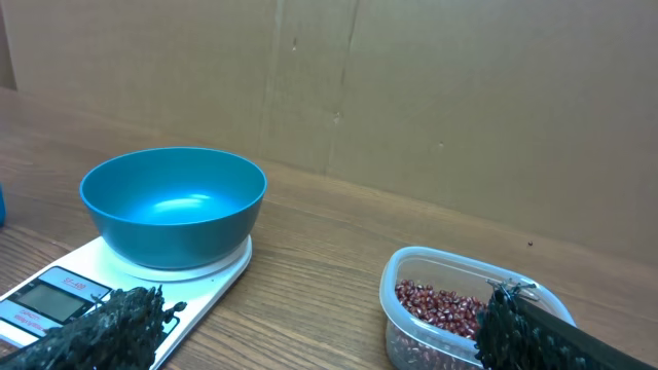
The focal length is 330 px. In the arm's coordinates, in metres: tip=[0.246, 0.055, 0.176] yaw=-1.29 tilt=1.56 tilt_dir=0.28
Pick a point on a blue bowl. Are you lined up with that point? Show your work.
Blue bowl: at (172, 198)
Where the gripper would land if it went straight down: below the picture
Gap right in the picture: about -0.165 m
Gap up in the picture: about 0.277 m
Picture right, in the arm's axes = (cos(yaw), sin(yaw)) = (cos(-1.29), sin(-1.29)) = (0.277, -0.961)
Picture up, in the arm's axes = (-sin(yaw), cos(yaw)) = (0.961, 0.277)
Move = gap right * picture right + gap up * picture up = -0.165 * (0.277, -0.961) + 0.277 * (0.961, 0.277) = (0.220, 0.235) m
Goal = tip + move = (0.246, 0.055) + (0.220, 0.235) = (0.466, 0.290) m
Distance to move = sqrt(0.220^2 + 0.235^2) = 0.322 m
Lined up (within 0.02 m)? 0.322 >= 0.02, so no
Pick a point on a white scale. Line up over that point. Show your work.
White scale: at (48, 299)
Where the gripper would land if it went straight down: below the picture
Gap right in the picture: about -0.209 m
Gap up in the picture: about 0.136 m
Picture right, in the arm's axes = (cos(yaw), sin(yaw)) = (cos(-1.29), sin(-1.29)) = (0.277, -0.961)
Picture up, in the arm's axes = (-sin(yaw), cos(yaw)) = (0.961, 0.277)
Move = gap right * picture right + gap up * picture up = -0.209 * (0.277, -0.961) + 0.136 * (0.961, 0.277) = (0.073, 0.239) m
Goal = tip + move = (0.246, 0.055) + (0.073, 0.239) = (0.319, 0.294) m
Distance to move = sqrt(0.073^2 + 0.239^2) = 0.250 m
Already lined up (within 0.02 m)? 0.250 >= 0.02, so no
